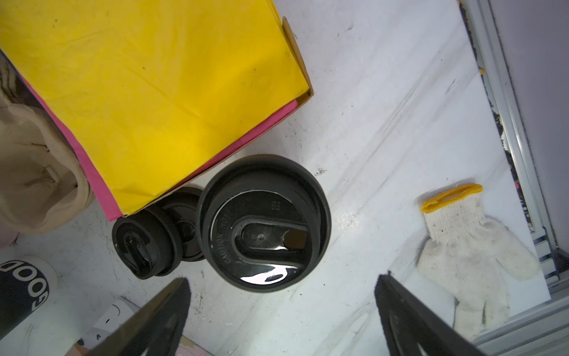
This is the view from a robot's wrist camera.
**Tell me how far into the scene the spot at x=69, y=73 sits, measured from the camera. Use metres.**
about 0.168m

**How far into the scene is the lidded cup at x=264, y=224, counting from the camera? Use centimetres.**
about 12.0cm

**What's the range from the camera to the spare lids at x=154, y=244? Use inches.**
about 8.3in

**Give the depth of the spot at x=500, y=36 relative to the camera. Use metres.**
about 0.217m

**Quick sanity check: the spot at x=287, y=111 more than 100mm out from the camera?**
yes

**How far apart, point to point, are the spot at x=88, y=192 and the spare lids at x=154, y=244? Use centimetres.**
about 7.6cm

